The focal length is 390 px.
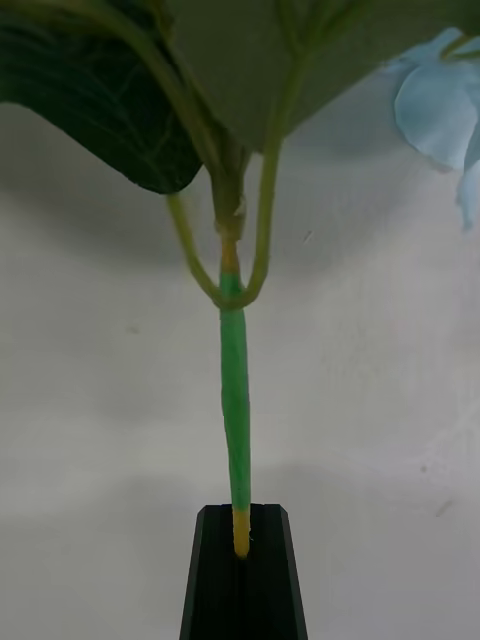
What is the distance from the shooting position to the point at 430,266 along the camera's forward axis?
0.409ft

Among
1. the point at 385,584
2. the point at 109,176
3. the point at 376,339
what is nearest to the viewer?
the point at 109,176

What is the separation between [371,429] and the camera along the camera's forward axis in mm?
139

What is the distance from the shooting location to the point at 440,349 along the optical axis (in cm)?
13.3

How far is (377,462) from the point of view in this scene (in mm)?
144

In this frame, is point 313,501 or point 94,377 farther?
point 313,501

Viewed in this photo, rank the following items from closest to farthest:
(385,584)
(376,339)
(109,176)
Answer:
(109,176), (376,339), (385,584)

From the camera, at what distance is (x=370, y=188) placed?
0.116 metres

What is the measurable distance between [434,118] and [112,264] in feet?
0.336

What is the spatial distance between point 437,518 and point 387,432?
47mm

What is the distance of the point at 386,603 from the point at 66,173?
20.2 cm

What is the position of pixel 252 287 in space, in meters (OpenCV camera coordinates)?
(0.005, -0.010, 0.121)

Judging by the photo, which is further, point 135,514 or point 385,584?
point 385,584

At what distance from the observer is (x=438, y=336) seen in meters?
0.132

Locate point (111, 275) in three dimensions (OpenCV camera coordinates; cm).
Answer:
(-3.7, -1.4, 11.7)

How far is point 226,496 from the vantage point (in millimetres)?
142

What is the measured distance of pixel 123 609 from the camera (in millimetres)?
152

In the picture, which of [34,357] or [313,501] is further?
[313,501]

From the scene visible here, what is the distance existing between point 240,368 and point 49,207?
0.074 meters

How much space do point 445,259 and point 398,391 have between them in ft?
0.154

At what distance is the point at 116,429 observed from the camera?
130 millimetres

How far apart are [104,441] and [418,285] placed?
115 millimetres

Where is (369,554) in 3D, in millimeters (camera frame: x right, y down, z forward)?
(54, 93, 155)
